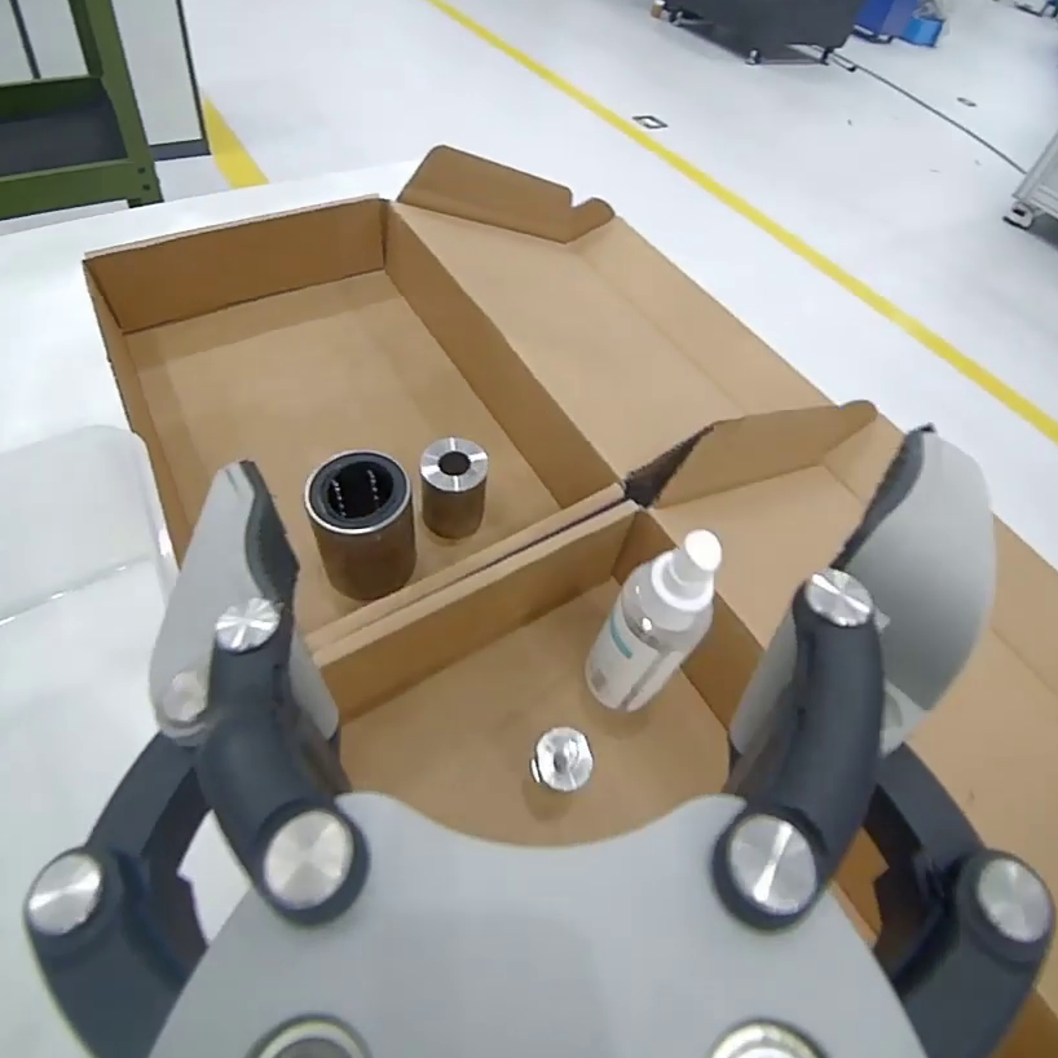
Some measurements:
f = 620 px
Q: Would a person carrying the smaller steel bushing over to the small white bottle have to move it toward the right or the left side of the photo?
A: right
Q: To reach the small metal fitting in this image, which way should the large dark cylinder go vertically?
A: down
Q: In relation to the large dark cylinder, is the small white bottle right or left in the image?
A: right
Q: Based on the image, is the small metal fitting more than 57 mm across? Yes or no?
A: no
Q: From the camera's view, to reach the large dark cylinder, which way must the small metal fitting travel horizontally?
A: left
